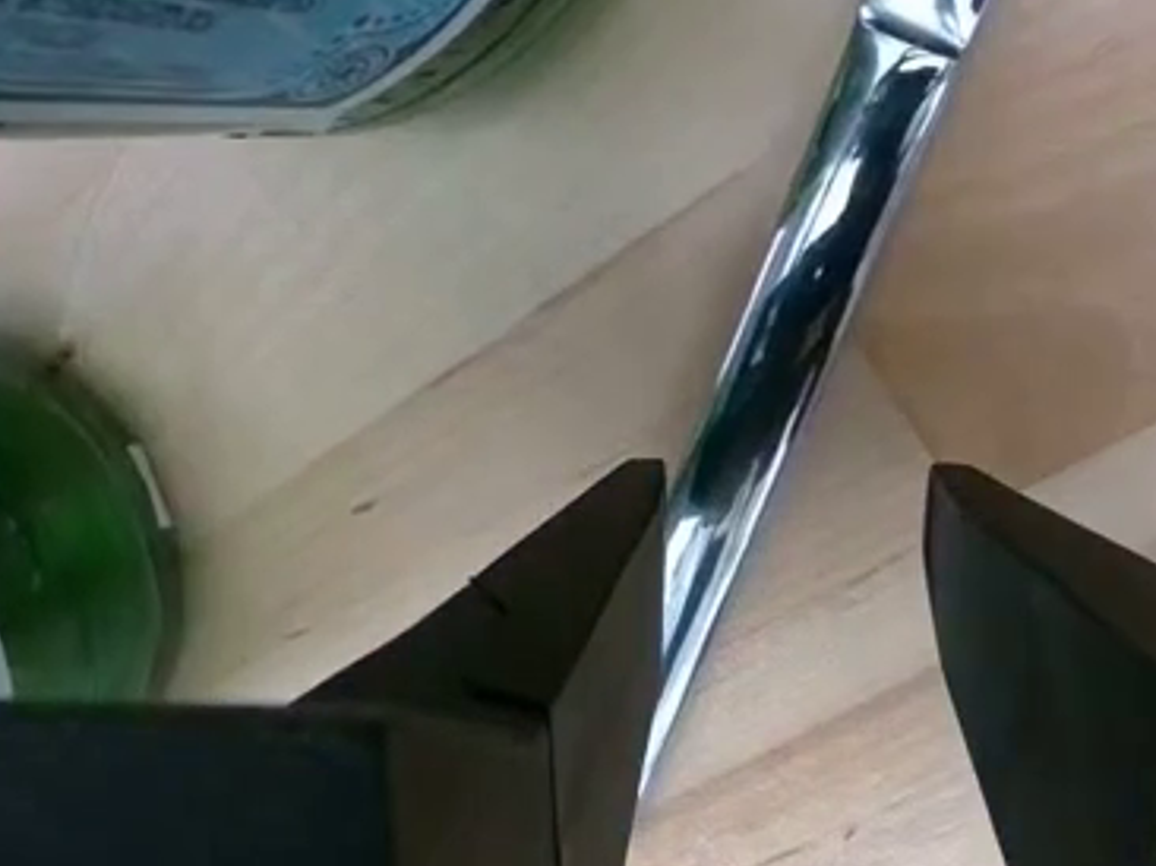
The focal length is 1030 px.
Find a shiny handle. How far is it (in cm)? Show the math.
Position in the image: (892, 86)
Endpoints: (719, 390), (801, 423)
Span in pixels = √((801 − 719)² + (423 − 390)²) = 88 px
Real span ≈ 1.0 cm
Distance = focal length × real span / span in pixels = 1030 × 1.0 / 88 = 11.7 cm
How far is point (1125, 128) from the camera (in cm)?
10.6
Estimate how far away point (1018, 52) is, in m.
0.108
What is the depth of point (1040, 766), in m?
0.077
